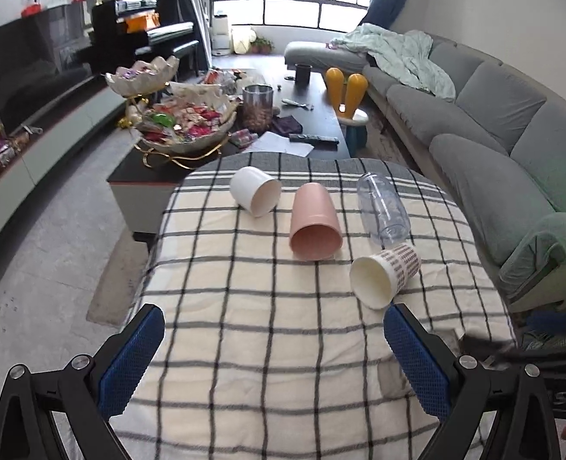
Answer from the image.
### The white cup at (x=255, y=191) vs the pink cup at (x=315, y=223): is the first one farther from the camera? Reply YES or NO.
YES.

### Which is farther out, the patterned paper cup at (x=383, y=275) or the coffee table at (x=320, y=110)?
The coffee table is further away.

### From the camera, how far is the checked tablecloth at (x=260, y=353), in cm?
That's 29.3 cm.

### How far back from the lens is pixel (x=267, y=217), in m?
About 0.445 m from the camera.

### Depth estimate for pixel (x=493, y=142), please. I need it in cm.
Maybe 112.1 cm.

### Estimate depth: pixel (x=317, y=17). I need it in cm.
Estimated at 349.6 cm.

